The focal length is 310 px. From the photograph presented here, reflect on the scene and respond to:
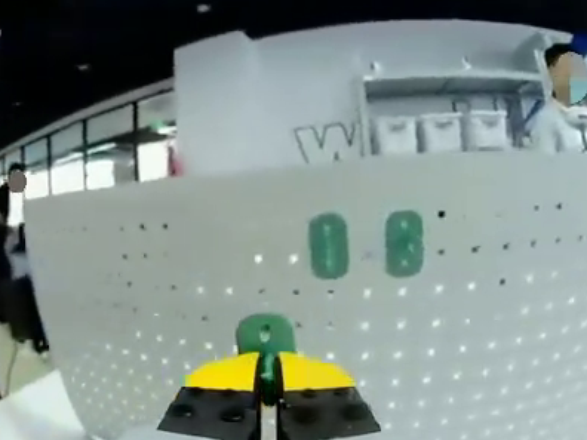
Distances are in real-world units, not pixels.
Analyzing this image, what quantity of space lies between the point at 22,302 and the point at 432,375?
2.814 meters

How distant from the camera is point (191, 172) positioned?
2.723 m

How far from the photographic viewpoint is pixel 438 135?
6.177 feet

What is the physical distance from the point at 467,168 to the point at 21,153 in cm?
627.8

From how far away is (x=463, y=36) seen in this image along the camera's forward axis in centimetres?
221.8

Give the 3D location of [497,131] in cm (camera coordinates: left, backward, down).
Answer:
(-139.4, -174.5, -57.9)

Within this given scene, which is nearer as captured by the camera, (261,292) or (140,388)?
(261,292)

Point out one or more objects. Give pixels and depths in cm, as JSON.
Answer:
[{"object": "green hook", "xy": [264, 338], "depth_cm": 12.2}]

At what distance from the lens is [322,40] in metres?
2.509

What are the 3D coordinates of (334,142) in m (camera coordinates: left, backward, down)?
(-0.354, -2.620, -0.655)

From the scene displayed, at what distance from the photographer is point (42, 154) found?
3822 mm

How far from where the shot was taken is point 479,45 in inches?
86.41

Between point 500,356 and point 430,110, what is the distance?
8.338ft

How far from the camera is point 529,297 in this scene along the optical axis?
0.609 ft

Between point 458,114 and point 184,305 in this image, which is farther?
point 458,114

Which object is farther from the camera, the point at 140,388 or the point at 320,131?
the point at 320,131

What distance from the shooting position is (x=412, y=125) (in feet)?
6.266

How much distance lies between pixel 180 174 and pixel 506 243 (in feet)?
8.950
